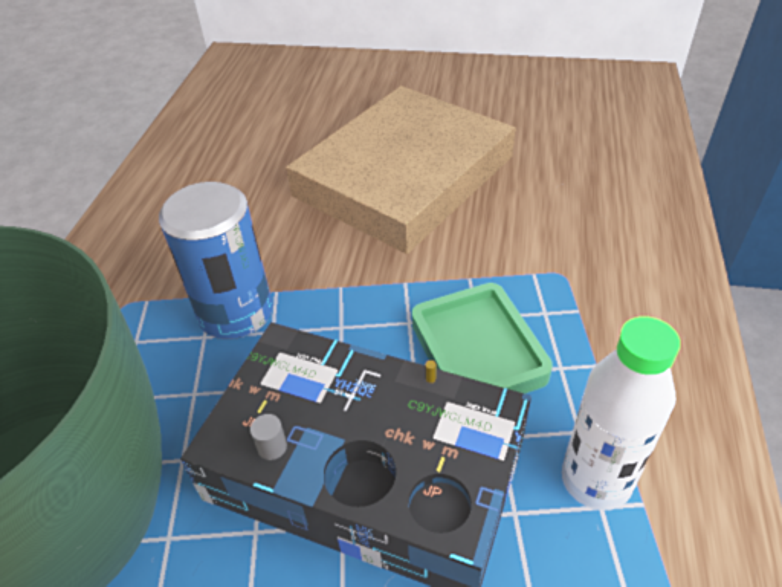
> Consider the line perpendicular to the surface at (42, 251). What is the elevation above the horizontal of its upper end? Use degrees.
0°
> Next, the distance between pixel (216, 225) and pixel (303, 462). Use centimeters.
18.3 centimeters
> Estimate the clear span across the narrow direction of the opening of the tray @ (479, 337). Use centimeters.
6.8 centimeters
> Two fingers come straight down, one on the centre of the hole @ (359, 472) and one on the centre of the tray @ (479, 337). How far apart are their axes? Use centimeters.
16.5 centimeters
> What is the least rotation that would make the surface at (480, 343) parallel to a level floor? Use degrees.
0°
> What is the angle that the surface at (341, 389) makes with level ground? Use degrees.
0°
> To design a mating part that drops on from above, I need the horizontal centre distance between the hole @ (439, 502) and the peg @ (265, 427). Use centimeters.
11.3 centimeters
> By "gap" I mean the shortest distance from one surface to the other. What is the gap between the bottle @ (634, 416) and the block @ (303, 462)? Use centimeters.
3.1 centimeters
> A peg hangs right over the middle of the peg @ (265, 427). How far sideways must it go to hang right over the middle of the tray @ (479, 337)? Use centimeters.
18.9 centimeters
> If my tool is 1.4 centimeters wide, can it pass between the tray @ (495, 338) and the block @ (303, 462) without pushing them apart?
No
